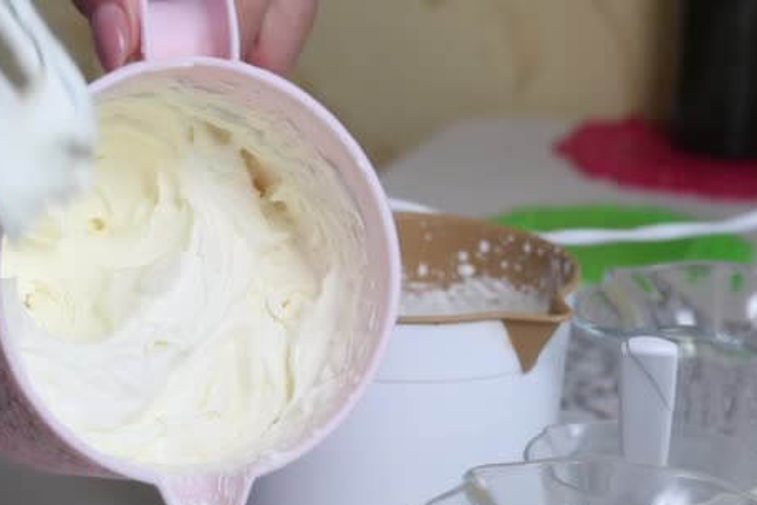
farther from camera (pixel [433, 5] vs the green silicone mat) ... pixel [433, 5]
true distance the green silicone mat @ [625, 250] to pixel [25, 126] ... 69.6 cm
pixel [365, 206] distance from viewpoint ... 88.8 cm
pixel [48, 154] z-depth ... 70.4 cm
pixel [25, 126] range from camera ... 70.0 cm
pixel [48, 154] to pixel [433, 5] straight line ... 109.5 cm
